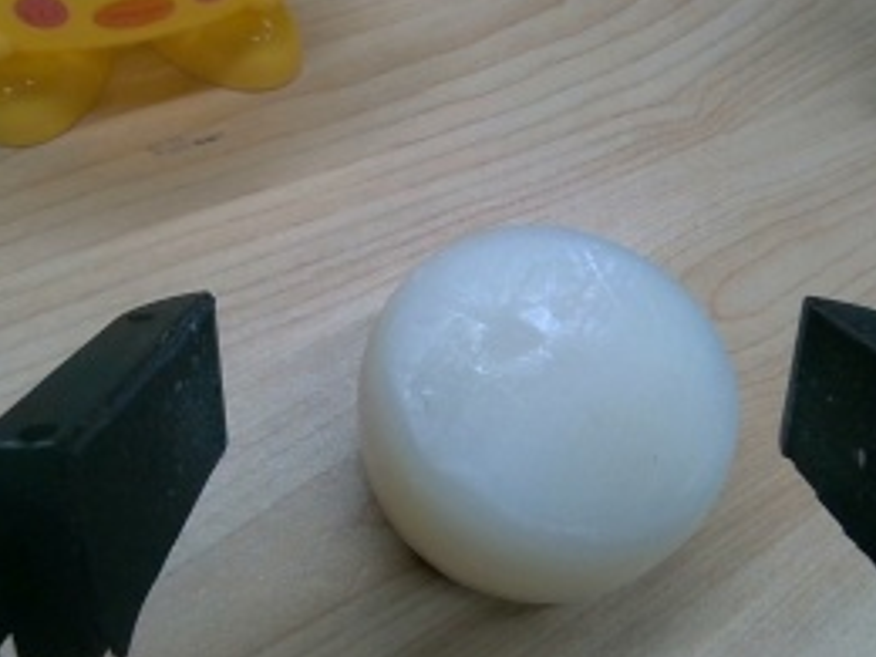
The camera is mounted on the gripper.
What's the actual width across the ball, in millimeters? About 62 millimetres.
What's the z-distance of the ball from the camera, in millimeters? About 114 millimetres.
